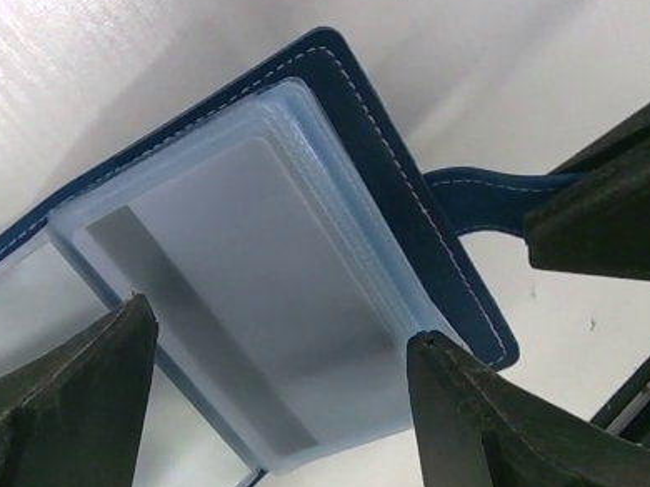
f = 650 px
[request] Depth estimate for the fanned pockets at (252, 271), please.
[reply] Looks like 15.0 centimetres.
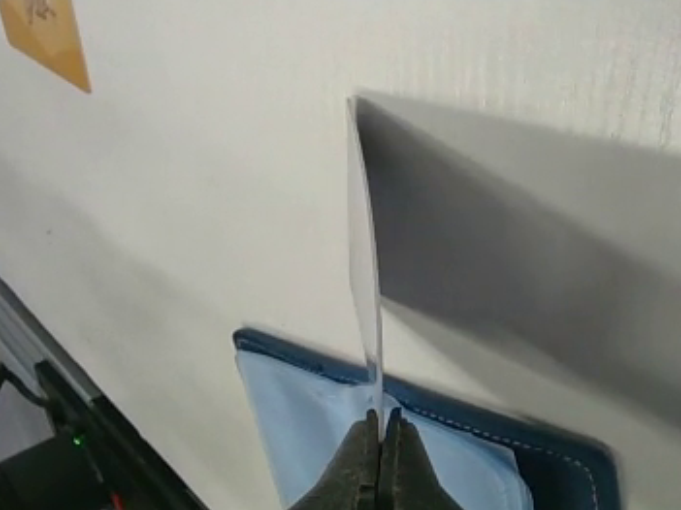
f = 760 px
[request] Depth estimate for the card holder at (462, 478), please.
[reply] Looks like 18.0 centimetres.
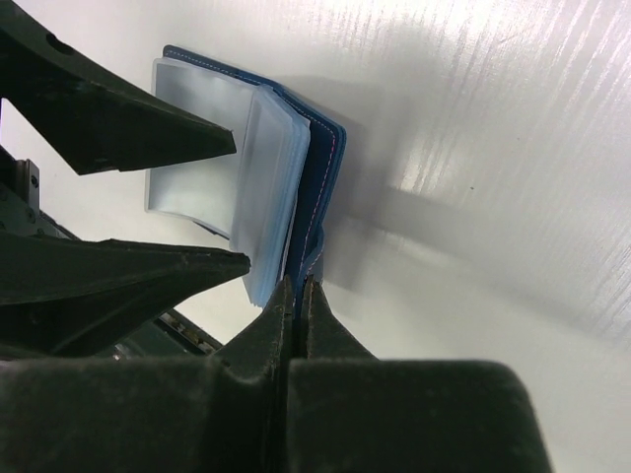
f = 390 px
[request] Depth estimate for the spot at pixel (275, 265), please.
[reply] Looks like 16.7 centimetres.
